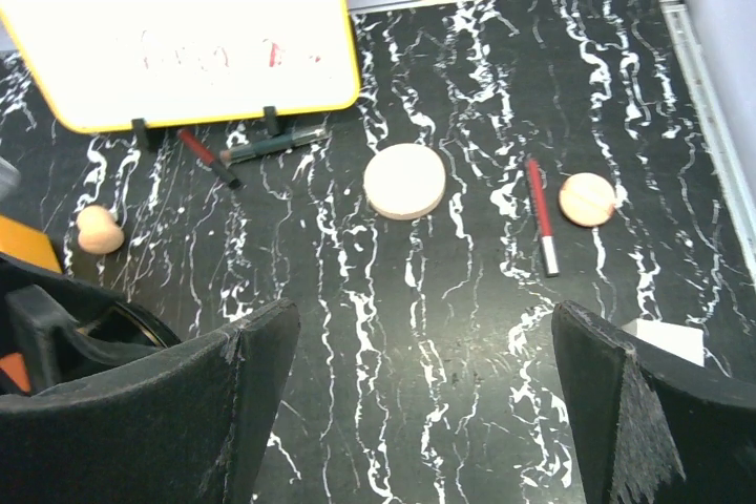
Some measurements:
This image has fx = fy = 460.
To line the gripper up with the pale disc at (406,168), it needs to move 3.1 cm to the left.
Along the gripper's pointing direction, the pale disc at (406,168) lies ahead of the fingertips by 31.1 cm.
